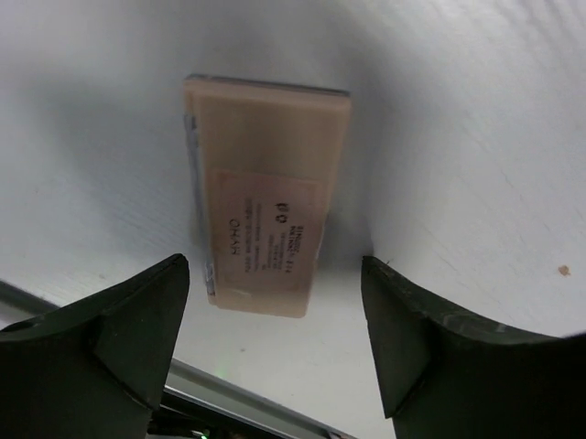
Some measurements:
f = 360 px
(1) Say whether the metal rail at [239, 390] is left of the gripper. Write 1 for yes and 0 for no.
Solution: 1
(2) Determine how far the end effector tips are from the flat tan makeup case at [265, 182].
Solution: About 4.8 cm from the flat tan makeup case at [265, 182].
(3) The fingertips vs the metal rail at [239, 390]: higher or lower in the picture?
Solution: In the picture, the fingertips appear higher than the metal rail at [239, 390].
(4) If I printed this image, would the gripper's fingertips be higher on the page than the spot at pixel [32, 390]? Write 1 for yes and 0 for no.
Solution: 1.
